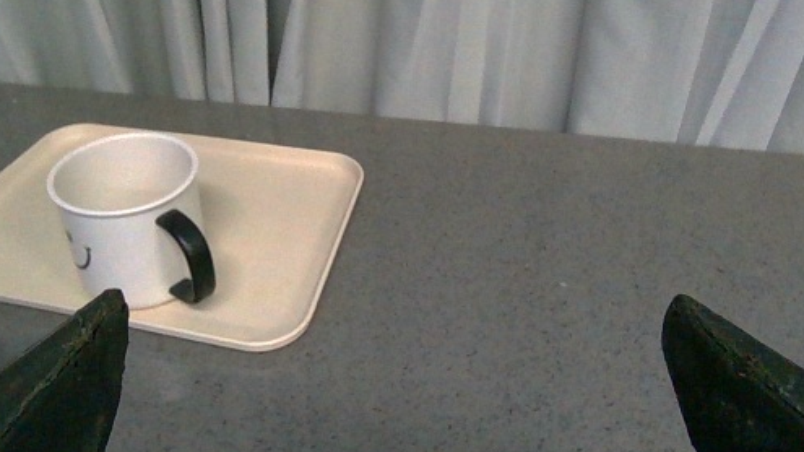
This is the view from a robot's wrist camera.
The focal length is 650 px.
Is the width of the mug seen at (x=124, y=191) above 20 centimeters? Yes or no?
No.
